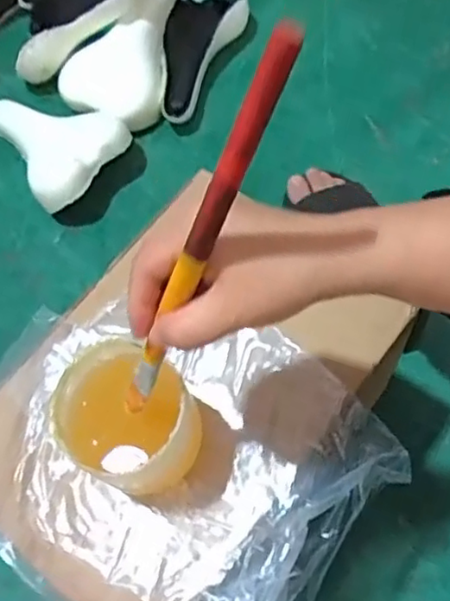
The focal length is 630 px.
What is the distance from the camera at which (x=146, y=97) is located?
2.962ft

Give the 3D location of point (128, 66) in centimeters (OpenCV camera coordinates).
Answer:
(-13.7, -33.1, 90.3)

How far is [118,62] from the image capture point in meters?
0.908

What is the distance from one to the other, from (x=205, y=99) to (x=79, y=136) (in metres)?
0.200

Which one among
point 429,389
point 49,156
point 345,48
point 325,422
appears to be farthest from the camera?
point 345,48

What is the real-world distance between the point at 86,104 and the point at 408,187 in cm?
48.1

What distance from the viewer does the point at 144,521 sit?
1.554 ft

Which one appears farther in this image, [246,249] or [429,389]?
[429,389]

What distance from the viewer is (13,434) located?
1.639 feet

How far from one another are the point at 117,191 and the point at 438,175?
0.450 m

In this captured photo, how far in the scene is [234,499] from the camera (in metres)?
0.473

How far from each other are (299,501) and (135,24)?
0.710m

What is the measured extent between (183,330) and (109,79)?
0.691m

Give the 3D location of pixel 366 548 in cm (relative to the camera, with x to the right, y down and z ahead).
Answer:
(15.6, 27.3, 67.6)

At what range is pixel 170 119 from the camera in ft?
3.014

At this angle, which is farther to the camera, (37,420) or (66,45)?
(66,45)

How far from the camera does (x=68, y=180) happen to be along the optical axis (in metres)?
0.832

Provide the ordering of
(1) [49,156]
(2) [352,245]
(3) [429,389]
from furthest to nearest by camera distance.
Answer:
(1) [49,156] → (3) [429,389] → (2) [352,245]

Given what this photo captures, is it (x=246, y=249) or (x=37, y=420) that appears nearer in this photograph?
(x=246, y=249)

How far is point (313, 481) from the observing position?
1.547ft

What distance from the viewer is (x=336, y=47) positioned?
3.211 ft

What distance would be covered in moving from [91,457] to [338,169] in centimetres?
59.9

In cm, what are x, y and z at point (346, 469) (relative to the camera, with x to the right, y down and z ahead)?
(9.4, 13.0, 47.5)
